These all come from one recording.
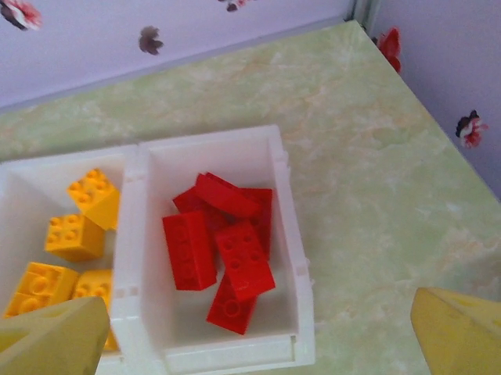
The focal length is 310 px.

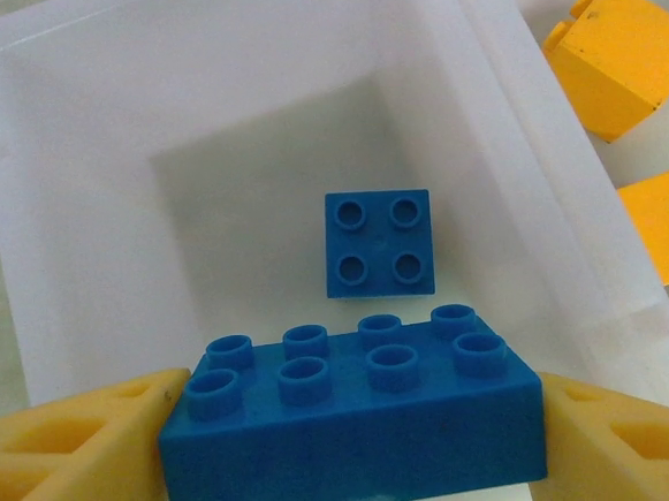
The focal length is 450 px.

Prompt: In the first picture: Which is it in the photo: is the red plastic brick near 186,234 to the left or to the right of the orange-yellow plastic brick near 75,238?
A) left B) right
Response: B) right

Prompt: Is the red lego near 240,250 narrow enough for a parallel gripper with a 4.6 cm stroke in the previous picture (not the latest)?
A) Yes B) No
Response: A) Yes

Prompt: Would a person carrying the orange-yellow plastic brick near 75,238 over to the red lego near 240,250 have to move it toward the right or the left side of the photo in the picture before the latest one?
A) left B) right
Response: B) right

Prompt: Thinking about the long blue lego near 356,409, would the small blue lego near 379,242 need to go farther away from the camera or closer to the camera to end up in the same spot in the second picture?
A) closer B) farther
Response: A) closer

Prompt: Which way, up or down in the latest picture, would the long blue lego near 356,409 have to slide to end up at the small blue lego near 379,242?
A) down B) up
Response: B) up

